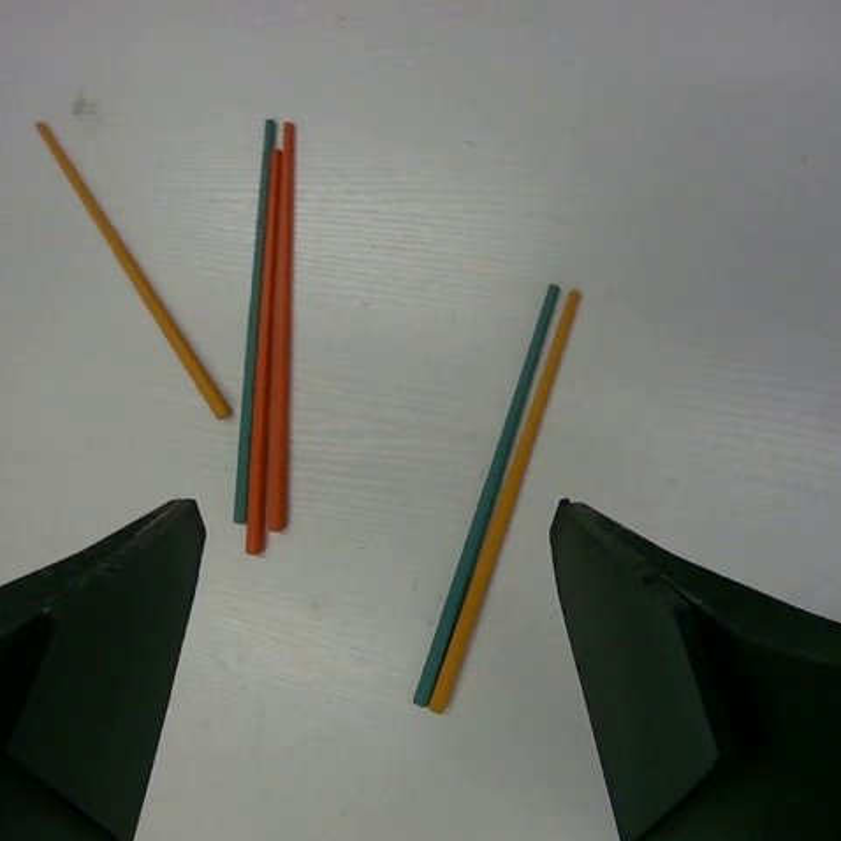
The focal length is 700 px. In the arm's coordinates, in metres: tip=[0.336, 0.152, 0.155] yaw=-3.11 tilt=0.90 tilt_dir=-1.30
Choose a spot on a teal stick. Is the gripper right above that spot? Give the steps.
Teal stick: pixel (493, 482)
Going straight down, the gripper lands at: (481, 471)
Gap right in the image ≈ 0.006 m
Gap up in the image ≈ -0.005 m
Image right, in the arm's axes = (cos(yaw), sin(yaw)) = (cos(-3.11), sin(-3.11)) = (-1.000, -0.032)
Image up, in the arm's axes = (-sin(yaw), cos(yaw)) = (0.032, -1.000)
Move = gap right × image right + gap up × image up = 0.006 × (-1.000, -0.032) + (-0.005) × (0.032, -1.000) = (-0.006, 0.005) m
New position = tip + move = (0.336, 0.152) + (-0.006, 0.005) = (0.330, 0.157) m
Distance to move = √((-0.006)² + 0.005²) = 0.008 m
Lined up (within 0.02 m)? 0.008 < 0.02, so yes
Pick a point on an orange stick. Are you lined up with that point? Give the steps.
Orange stick: pixel (259, 449)
Going straight down, the gripper lands at: (481, 471)
Gap right in the image ≈ -0.100 m
Gap up in the image ≈ 0.009 m
Image right, in the arm's axes = (cos(yaw), sin(yaw)) = (cos(-3.11), sin(-3.11)) = (-1.000, -0.032)
Image up, in the arm's axes = (-sin(yaw), cos(yaw)) = (0.032, -1.000)
Move = gap right × image right + gap up × image up = -0.100 × (-1.000, -0.032) + 0.009 × (0.032, -1.000) = (0.100, -0.006) m
New position = tip + move = (0.336, 0.152) + (0.100, -0.006) = (0.436, 0.146) m
Distance to move = √(0.100² + (-0.006)²) = 0.100 m
Lined up (within 0.02 m)? 0.100 ≥ 0.02, so no
